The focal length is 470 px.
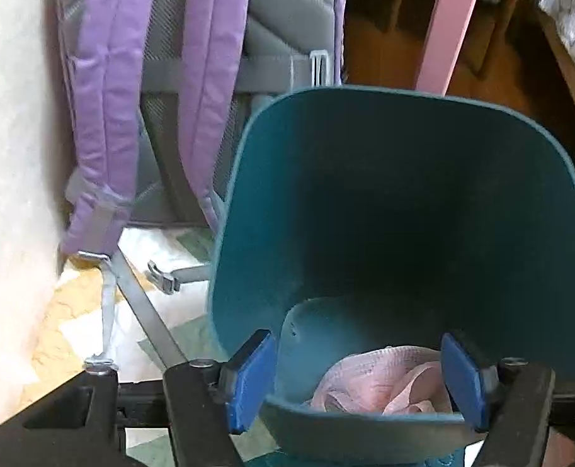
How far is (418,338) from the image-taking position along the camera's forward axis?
483mm

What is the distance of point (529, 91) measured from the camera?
132.0 centimetres

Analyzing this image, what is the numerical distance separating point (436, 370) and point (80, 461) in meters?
0.350

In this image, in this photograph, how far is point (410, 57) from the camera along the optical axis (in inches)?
54.70

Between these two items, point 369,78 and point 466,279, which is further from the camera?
point 369,78

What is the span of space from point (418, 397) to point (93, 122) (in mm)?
388

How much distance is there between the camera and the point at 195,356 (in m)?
0.494

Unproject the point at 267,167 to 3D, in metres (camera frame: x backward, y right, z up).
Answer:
(-0.325, -0.014, 0.046)

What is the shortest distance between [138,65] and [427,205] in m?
0.290

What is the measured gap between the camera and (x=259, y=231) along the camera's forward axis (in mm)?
341

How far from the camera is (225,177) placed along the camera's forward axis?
50.4cm

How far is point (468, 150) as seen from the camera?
33.6cm

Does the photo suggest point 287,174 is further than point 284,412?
Yes

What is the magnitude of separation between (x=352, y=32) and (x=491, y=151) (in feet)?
4.199

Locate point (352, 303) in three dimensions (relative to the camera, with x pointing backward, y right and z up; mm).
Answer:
(-516, 72, -77)

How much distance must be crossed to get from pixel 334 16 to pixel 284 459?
0.434 metres

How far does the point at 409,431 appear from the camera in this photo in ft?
0.697

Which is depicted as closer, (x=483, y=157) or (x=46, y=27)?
(x=483, y=157)

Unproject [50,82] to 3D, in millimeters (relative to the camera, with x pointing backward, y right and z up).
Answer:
(-472, -277, 167)

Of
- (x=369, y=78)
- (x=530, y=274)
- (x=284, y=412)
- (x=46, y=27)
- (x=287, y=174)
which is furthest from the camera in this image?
(x=369, y=78)

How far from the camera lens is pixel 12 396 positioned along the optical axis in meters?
0.452

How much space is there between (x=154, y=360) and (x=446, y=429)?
0.362 metres

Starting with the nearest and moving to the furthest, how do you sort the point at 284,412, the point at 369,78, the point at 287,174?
the point at 284,412
the point at 287,174
the point at 369,78
